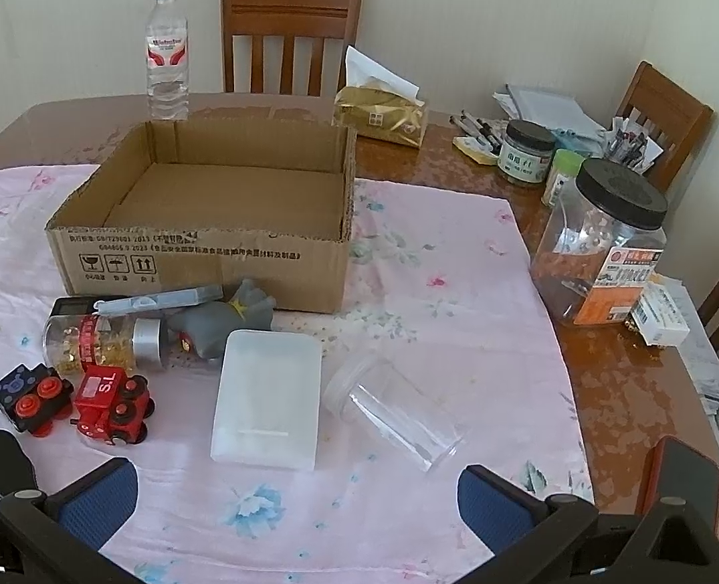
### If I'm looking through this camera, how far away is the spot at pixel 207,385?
13.7 inches.

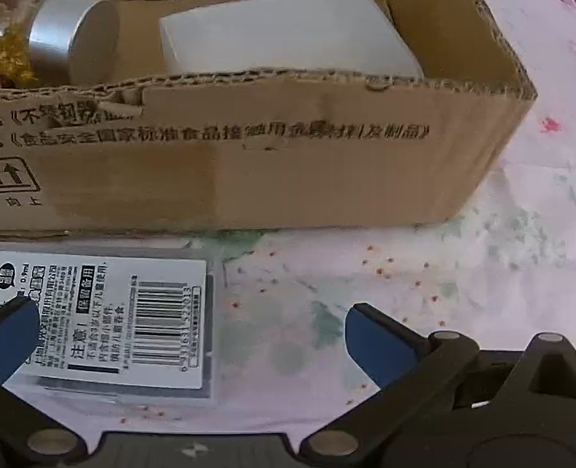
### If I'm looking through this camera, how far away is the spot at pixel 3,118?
4.1 inches.

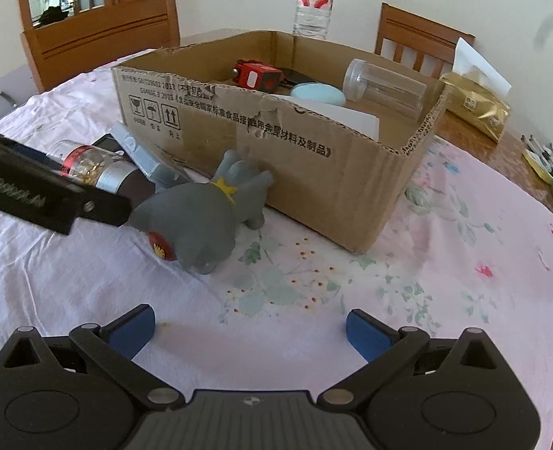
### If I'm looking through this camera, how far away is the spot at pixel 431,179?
9.9 inches.

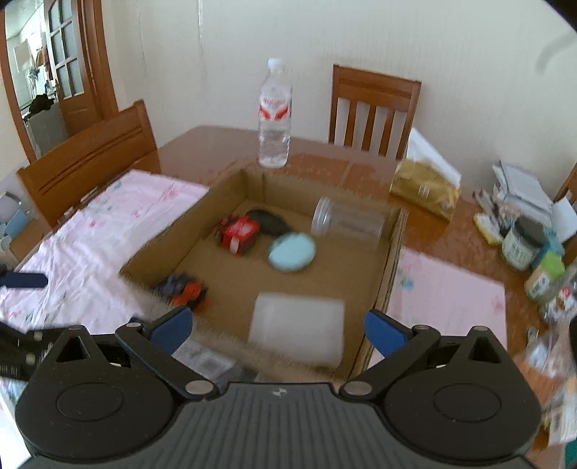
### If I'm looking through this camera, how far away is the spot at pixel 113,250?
14.2 inches.

